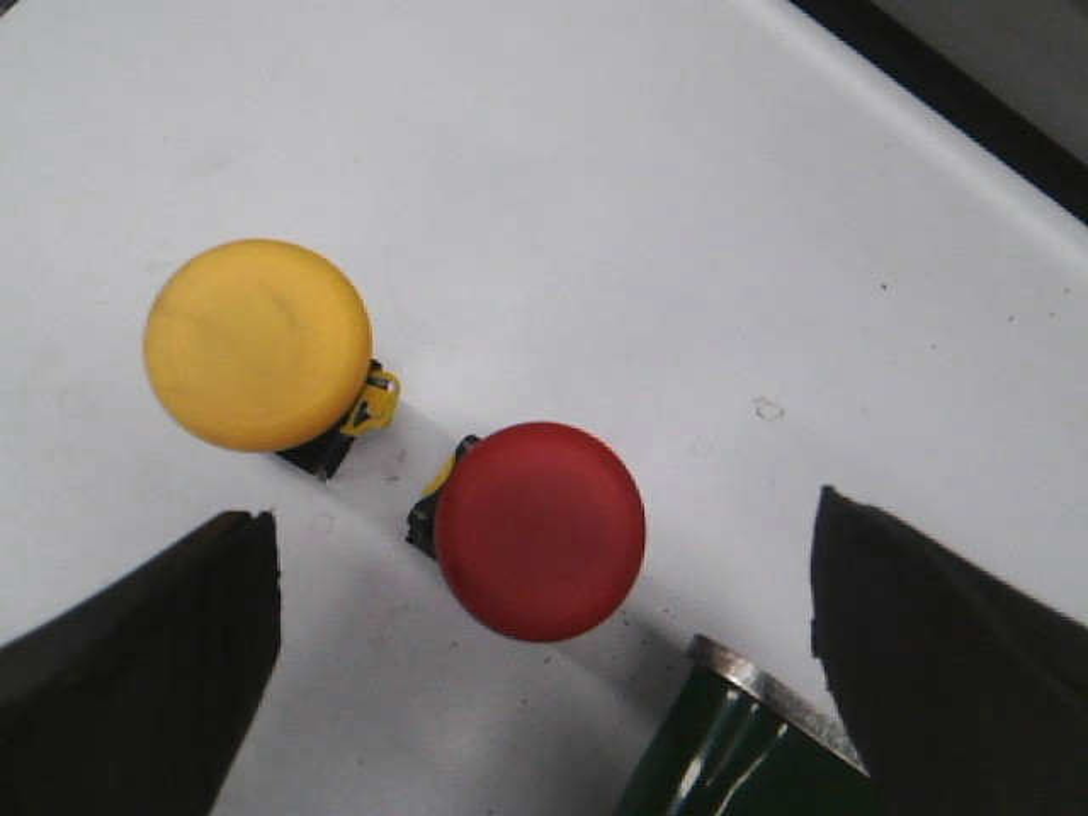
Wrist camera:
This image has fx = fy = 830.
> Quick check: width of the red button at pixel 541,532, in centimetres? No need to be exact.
about 4cm
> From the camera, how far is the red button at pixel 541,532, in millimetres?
about 149mm
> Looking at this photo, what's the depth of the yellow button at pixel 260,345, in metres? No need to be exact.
about 0.15m
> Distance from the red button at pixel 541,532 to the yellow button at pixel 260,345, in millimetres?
about 60mm
